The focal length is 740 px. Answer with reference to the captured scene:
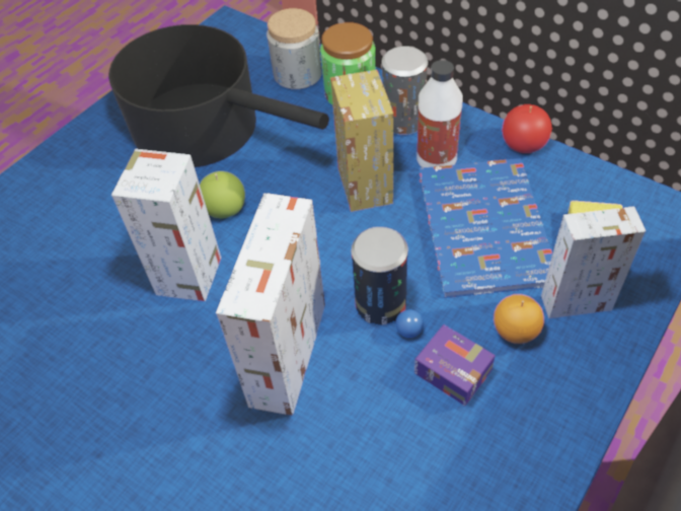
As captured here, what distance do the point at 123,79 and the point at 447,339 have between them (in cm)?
64.0

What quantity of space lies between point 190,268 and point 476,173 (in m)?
0.43

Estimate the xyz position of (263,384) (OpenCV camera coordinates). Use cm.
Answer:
(-8.4, 14.2, 81.9)

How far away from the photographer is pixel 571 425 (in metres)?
0.84

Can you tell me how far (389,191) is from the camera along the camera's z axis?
1.04 m

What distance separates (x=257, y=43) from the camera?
1306mm

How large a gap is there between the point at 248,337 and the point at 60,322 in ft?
1.15

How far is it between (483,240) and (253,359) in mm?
380

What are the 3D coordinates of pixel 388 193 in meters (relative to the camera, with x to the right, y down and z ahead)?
(0.068, -0.088, 1.040)

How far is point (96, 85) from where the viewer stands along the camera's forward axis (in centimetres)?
253.5

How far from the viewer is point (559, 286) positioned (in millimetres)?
871

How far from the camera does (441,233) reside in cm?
100.4

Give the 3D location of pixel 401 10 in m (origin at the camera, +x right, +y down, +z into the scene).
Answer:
(0.125, -0.500, 1.505)

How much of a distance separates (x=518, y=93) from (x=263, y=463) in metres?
0.95

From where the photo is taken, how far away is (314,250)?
0.85 metres

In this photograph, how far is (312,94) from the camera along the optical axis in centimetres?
121.5

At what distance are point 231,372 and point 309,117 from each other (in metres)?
0.34

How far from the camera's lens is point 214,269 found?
3.262 feet
